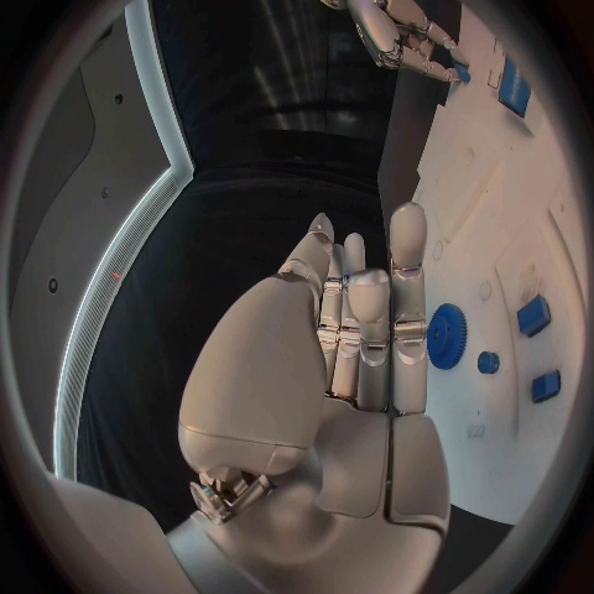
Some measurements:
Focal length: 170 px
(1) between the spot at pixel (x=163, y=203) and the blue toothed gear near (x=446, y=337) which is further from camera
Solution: spot at pixel (x=163, y=203)
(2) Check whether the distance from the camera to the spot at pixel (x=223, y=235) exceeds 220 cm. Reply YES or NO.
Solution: NO.
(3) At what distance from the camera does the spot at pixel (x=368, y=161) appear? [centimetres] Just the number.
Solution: 103.3
